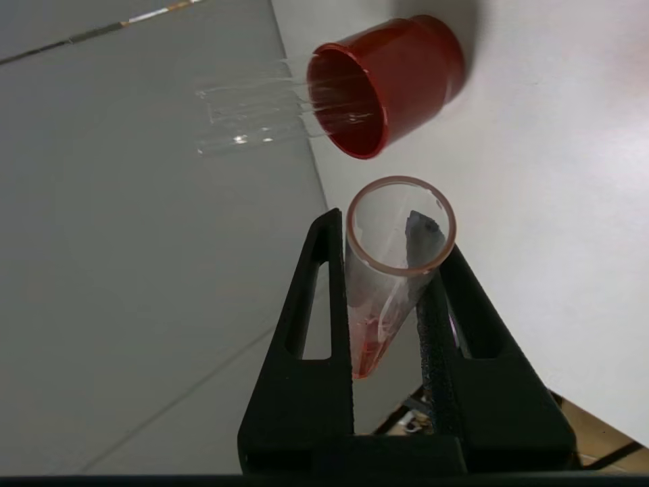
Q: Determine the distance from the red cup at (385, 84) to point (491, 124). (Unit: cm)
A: 10.8 centimetres
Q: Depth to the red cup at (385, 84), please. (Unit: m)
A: Its depth is about 0.268 metres.
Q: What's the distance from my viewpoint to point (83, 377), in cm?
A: Depth: 48.6 centimetres.
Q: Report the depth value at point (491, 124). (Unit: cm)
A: 32.7 centimetres or so.
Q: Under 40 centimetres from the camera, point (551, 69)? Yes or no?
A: Yes
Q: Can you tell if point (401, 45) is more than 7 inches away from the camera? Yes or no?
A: Yes
